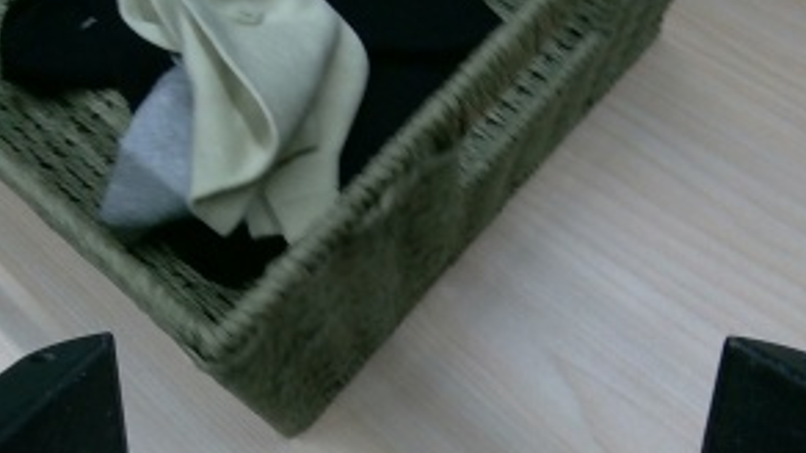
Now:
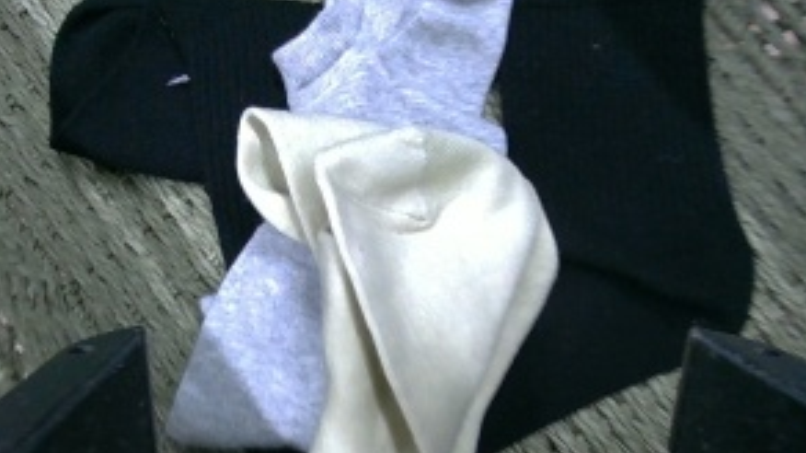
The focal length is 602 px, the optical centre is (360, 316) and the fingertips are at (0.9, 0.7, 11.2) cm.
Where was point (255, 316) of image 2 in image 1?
[155, 126]
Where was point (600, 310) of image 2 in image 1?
[411, 84]
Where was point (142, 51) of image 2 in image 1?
[60, 14]
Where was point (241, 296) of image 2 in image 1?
[145, 118]
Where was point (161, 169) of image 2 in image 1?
[83, 74]
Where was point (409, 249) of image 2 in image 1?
[246, 35]
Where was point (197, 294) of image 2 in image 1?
[118, 143]
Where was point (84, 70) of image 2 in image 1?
[21, 34]
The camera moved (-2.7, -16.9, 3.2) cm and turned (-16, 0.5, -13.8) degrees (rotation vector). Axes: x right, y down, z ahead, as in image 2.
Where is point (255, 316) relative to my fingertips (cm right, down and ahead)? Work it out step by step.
In image 1: (155, 126)
Lens distortion: small
With the camera's turn undone = (155, 126) rotated by (16, -0.5, 13.8) degrees = (198, -137)
Parallax in y = -137 − 316 = -453 px
Pixels from centre = -137 − 316 = -453 px
Depth = (focal length × move down − pixels from centre × move ahead) / parallax = (602 × (-16.9) − (-453) × 3.2) / (-453) = (-10173.8 − (-1449.6)) / (-453) = -8724.2 / (-453) = 19.3 cm
Right of the camera = (x − centre x) × depth / focal length = (255 − 360) × 19.3 / 602 = -3.4 cm
Down from the camera = (y − centre y) × depth / focal length = (316 − 316) × 19.3 / 602 = 0.0 cm
From the fingertips = (right, down, depth) − fingertips = (-3.4, 0.0, 19.3) − (0.9, 0.7, 11.2) = (-4.3, -0.7, 8.1) cm
Would closing now pinch that exact spot? no
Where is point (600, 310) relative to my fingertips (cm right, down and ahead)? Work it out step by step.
In image 1: (411, 84)
Lens distortion: small
With the camera's turn undone = (411, 84) rotated by (16, -0.5, 13.8) degrees = (499, -113)
Parallax in y = -113 − 310 = -423 px
Pixels from centre = -113 − 316 = -429 px
Depth = (focal length × move down − pixels from centre × move ahead) / parallax = (602 × (-16.9) − (-429) × 3.2) / (-423) = (-10173.8 − (-1372.8)) / (-423) = -8801 / (-423) = 20.8 cm
Right of the camera = (x − centre x) × depth / focal length = (600 − 360) × 20.8 / 602 = 8.3 cm
Down from the camera = (y − centre y) × depth / focal length = (310 − 316) × 20.8 / 602 = -0.2 cm
From the fingertips = (right, down, depth) − fingertips = (8.3, -0.2, 20.8) − (0.9, 0.7, 11.2) = (7.4, -0.9, 9.6) cm
Would closing now pinch that exact spot? no
